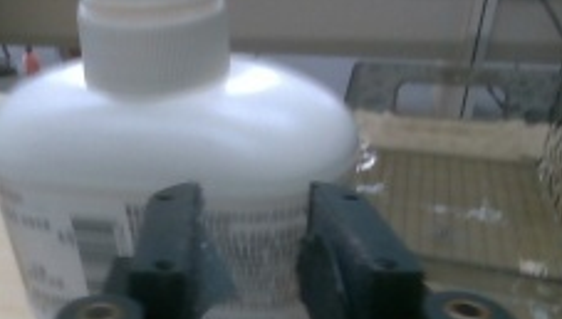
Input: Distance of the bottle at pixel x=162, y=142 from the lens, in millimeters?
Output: About 117mm.
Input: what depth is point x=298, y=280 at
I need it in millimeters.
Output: It's about 110mm away.
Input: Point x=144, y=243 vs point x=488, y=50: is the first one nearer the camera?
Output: yes
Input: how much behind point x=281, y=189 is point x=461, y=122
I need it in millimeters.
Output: About 371mm.
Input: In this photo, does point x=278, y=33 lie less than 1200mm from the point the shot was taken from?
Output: no
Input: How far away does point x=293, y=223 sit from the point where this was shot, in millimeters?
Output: 103mm from the camera.
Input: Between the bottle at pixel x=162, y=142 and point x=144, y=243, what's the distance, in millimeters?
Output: It's about 44mm.
